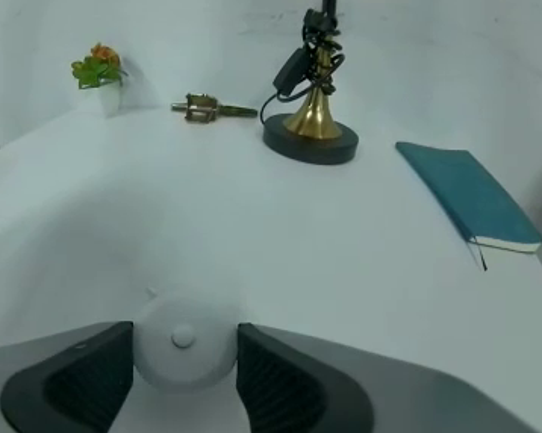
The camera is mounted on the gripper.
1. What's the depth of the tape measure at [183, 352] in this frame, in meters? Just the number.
0.086
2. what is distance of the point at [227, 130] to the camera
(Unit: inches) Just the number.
13.7
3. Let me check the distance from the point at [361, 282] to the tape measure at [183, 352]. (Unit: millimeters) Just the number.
137
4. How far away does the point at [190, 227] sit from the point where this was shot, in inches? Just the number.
7.3
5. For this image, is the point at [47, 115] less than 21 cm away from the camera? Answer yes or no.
no
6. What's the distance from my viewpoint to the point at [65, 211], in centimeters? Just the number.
17.0
